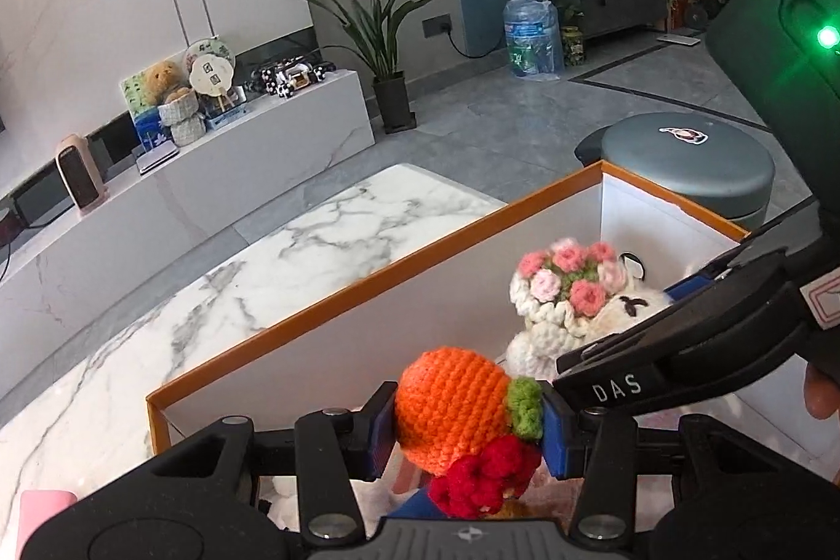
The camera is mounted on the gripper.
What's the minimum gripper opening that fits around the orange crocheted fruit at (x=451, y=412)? ~32mm
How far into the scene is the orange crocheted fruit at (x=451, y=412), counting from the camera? ~124mm
